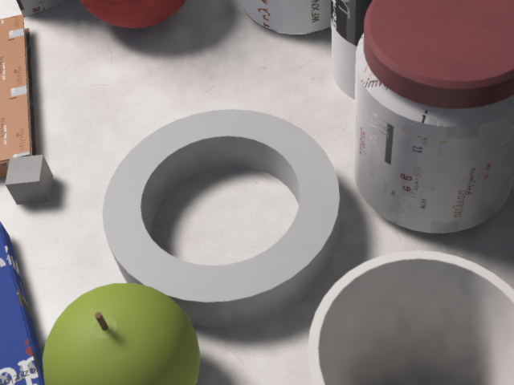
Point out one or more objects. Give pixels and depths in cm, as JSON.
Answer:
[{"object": "cube", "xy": [29, 180], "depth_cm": 38.6}]

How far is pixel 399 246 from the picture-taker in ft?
1.193

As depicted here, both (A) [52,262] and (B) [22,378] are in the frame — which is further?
(A) [52,262]

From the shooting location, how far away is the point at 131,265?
34.2 cm

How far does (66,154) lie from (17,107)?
40 millimetres

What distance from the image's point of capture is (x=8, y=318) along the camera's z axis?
34.3cm

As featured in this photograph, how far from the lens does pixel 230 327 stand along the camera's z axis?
34.6cm

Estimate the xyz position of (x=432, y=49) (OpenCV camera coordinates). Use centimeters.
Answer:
(6.9, -5.6, 29.8)

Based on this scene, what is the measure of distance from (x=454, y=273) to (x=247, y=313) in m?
0.125

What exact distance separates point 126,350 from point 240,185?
135 mm

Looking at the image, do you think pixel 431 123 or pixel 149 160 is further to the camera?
pixel 149 160

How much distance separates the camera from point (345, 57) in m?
0.404

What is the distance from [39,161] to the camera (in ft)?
1.289

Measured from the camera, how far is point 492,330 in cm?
24.0

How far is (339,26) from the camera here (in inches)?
15.47

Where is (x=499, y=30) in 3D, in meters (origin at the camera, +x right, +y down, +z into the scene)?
(0.096, -0.064, 0.301)

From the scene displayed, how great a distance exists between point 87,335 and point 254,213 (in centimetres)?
12.3

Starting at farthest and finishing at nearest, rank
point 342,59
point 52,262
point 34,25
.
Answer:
1. point 34,25
2. point 342,59
3. point 52,262
